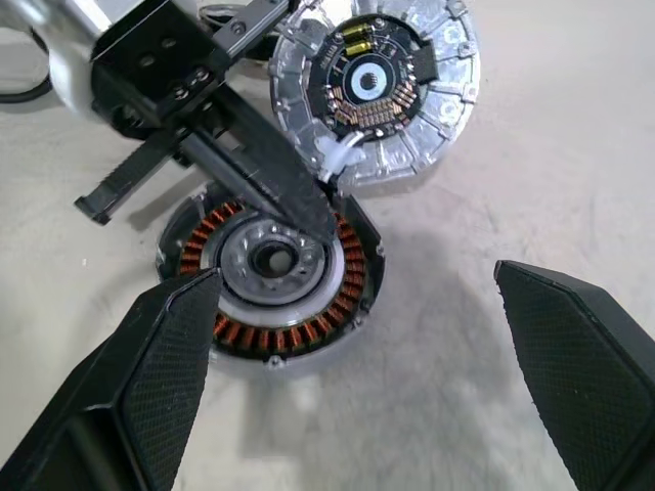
Q: How far is the spot at pixel [228, 87] from where the picture was taken?
A: 6.2in
Q: Guess how far the spot at pixel [55, 312] is from the lens.
A: 6.8in
Q: What is the distance between the camera and the spot at pixel [147, 397]?
A: 2.5in
Q: How far does the spot at pixel [297, 305] lie from the point of view of this shot?
A: 6.4in
Q: Which is closer to the camera if you compare the spot at pixel [130, 16] and the spot at pixel [35, 297]?
A: The spot at pixel [130, 16]
